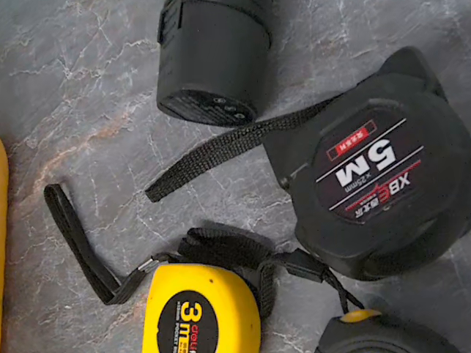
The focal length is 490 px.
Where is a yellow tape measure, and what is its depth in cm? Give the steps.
Pixel: (203, 313)
Endpoints: (143, 331), (259, 341)
Size in pixels = √((259 - 143)² + (341 - 331)²) = 116 px
Real size ≈ 5.5 cm
Depth = focal length × real size / size in pixels = 490 × 5.5 / 116 = 23.2 cm
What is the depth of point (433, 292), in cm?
19.7
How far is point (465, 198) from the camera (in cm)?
16.4
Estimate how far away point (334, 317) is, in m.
0.195
